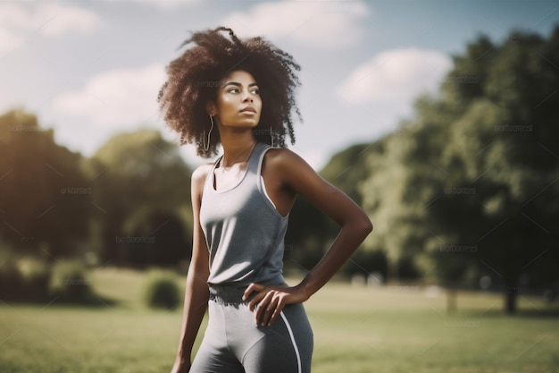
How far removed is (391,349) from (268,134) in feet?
20.8

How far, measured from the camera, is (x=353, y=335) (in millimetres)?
9414

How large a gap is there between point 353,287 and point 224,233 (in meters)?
24.3

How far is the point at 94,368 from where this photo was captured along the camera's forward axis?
4.77 m

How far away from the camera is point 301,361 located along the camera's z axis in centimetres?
175

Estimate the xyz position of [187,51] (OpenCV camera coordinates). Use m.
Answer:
(-0.38, -0.55, 2.30)

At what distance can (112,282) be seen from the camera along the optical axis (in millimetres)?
14031

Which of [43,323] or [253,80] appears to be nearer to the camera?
[253,80]

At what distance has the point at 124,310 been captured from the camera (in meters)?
11.4

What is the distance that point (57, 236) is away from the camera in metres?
12.5

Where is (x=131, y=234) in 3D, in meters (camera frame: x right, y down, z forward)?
(-4.08, 1.33, 15.55)

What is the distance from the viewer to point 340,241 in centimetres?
182

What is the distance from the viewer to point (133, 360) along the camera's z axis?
5.22m

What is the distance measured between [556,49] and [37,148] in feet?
36.5

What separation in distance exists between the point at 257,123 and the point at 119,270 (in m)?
13.2

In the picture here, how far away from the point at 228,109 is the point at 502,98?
38.0ft

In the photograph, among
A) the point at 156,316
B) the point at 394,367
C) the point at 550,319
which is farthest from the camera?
the point at 550,319

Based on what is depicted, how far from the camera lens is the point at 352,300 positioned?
18.1 m

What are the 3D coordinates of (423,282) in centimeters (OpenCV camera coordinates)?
(628, 416, 2453)

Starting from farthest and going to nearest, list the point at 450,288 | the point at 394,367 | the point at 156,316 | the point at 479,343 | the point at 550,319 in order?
the point at 450,288
the point at 550,319
the point at 156,316
the point at 479,343
the point at 394,367

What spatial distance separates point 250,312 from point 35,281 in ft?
36.8

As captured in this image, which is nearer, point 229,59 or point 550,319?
point 229,59

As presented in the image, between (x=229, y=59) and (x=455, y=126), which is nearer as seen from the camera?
(x=229, y=59)
